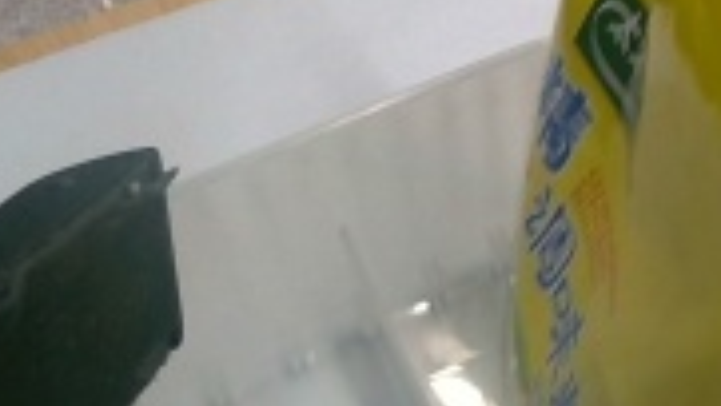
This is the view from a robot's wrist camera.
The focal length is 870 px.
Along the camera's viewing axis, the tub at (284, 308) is twenty-eight centimetres out.
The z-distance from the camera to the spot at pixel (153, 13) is forty-three centimetres.
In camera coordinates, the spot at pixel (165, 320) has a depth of nine centimetres.
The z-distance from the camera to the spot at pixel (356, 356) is thirty centimetres.
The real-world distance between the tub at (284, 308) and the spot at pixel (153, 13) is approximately twenty-one centimetres.
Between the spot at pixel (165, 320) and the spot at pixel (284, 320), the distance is nineteen centimetres.
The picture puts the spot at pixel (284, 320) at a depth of twenty-eight centimetres.
